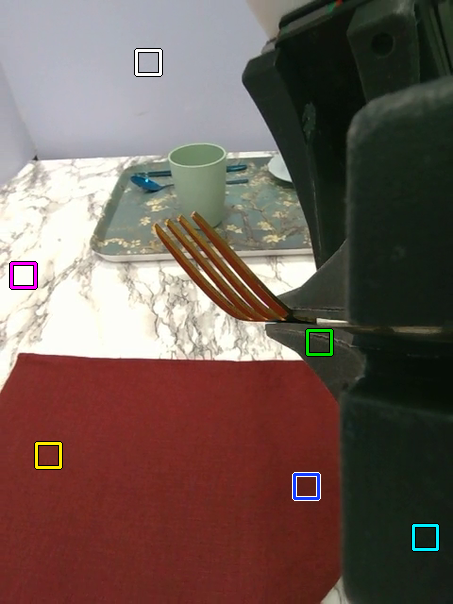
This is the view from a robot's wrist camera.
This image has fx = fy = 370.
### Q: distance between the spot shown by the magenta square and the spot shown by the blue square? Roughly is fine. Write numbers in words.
eighteen inches

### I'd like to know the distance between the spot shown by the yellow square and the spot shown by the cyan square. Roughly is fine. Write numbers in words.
fourteen inches

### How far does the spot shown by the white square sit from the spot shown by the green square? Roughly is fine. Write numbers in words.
thirty-two inches

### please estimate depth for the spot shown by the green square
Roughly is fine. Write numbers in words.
four inches

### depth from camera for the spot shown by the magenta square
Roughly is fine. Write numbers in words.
twenty inches

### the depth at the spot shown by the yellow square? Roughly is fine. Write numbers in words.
twelve inches

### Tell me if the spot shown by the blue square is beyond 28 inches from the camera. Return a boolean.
false

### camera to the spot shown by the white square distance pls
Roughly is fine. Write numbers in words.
twenty-eight inches

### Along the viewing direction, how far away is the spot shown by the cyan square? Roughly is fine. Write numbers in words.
one inch

